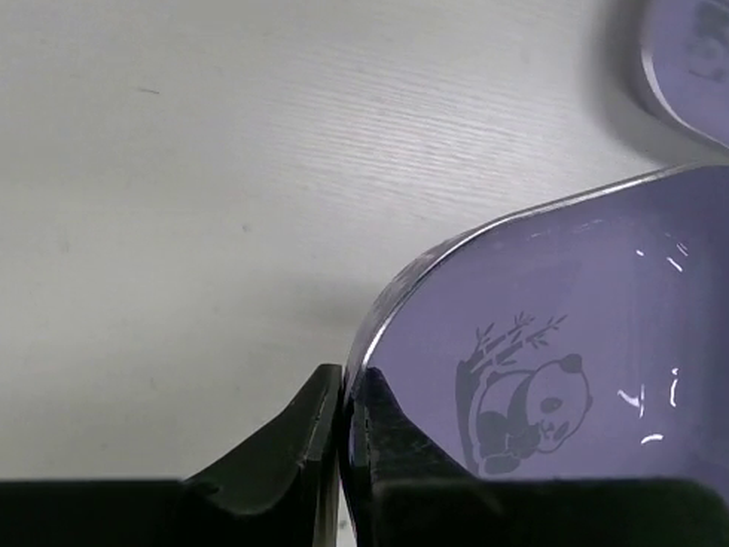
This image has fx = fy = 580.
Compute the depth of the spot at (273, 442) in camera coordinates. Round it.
The depth is 9 centimetres.

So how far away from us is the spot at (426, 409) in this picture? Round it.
Looks like 16 centimetres.

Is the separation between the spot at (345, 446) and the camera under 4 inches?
no

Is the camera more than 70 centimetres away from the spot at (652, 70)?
no

